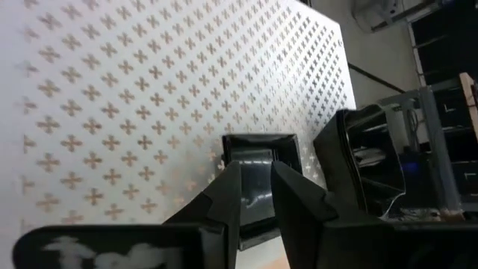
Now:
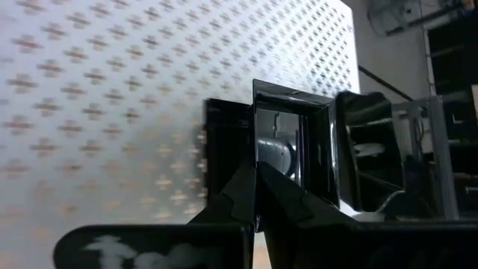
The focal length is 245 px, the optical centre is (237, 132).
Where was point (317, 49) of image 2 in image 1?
[312, 68]
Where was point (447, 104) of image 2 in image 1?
[437, 92]
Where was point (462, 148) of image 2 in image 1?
[457, 136]
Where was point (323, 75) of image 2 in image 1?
[320, 92]
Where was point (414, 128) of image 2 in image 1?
[408, 120]
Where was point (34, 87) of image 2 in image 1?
[80, 145]
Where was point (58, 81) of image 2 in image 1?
[98, 137]
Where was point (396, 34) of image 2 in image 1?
[381, 30]
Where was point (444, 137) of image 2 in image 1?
[438, 126]
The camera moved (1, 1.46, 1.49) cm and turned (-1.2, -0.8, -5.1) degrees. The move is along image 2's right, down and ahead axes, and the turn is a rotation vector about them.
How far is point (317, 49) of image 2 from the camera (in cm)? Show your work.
In image 1: (312, 68)
Lens distortion: small
Without the rotation = (312, 68) rotated by (1.2, 0.8, 5.1) degrees = (322, 69)
Shift in y = 69 − 49 = 20 px
Pixels from centre = 69 − 132 = -63 px
Depth = (focal length × move down − pixels from centre × move ahead) / shift = (245 × 1.46 − (-63) × 1.49) / 20 = (357.7 − (-93.87)) / 20 = 451.57 / 20 = 22.6 cm
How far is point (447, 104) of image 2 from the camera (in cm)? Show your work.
In image 1: (437, 92)
Lens distortion: small
Without the rotation = (437, 92) rotated by (1.2, 0.8, 5.1) degrees = (446, 105)
Shift in x = 446 − 447 = -1 px, too small to triangulate
Depth ≈ 225.4 cm
